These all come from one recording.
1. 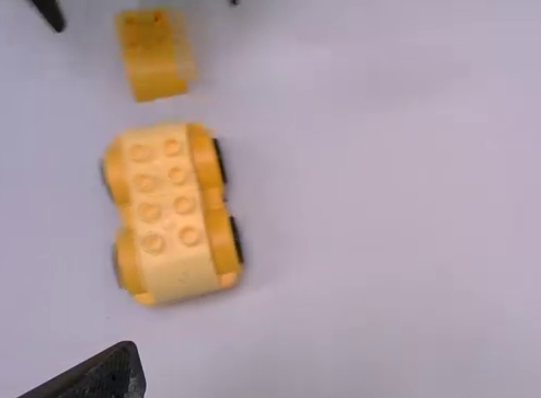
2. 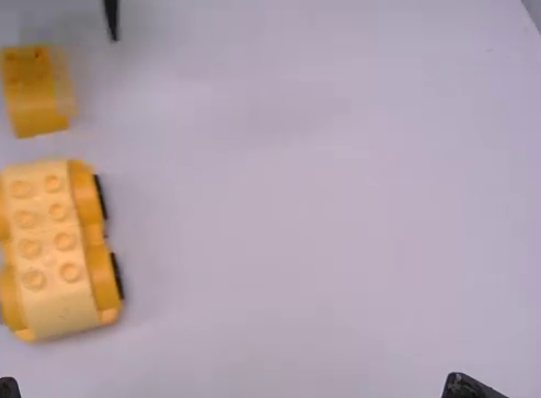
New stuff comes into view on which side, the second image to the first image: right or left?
left

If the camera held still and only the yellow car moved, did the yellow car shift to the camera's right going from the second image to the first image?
yes

